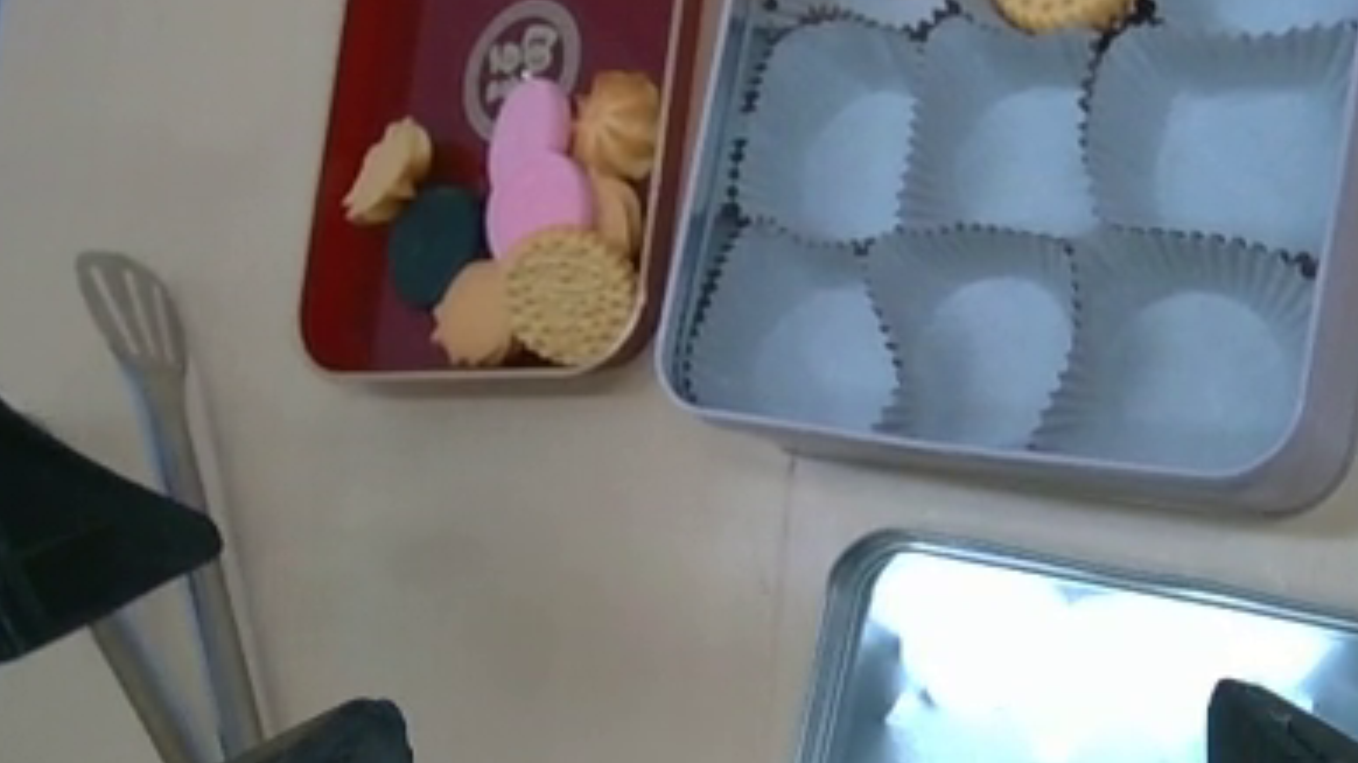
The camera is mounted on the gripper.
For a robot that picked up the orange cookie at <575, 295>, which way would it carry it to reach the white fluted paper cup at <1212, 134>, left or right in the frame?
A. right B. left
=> A. right
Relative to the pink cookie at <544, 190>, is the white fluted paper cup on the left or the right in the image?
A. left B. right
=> B. right
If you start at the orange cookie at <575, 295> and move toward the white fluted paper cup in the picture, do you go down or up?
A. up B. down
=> A. up
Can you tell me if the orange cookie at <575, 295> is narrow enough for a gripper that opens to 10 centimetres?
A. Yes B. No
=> A. Yes
